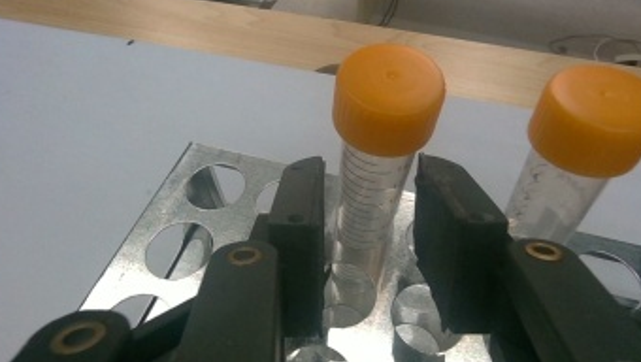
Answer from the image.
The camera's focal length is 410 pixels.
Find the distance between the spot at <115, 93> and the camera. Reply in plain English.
The depth is 27.0 centimetres.
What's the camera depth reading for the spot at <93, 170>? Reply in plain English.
23.0 centimetres from the camera.
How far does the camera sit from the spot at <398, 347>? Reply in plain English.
The spot at <398, 347> sits about 8.4 centimetres away.
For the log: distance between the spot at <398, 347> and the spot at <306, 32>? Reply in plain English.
It's about 31.2 centimetres.
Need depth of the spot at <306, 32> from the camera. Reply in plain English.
Looks like 35.1 centimetres.
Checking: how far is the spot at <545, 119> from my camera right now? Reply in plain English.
Roughly 7.4 centimetres from the viewpoint.
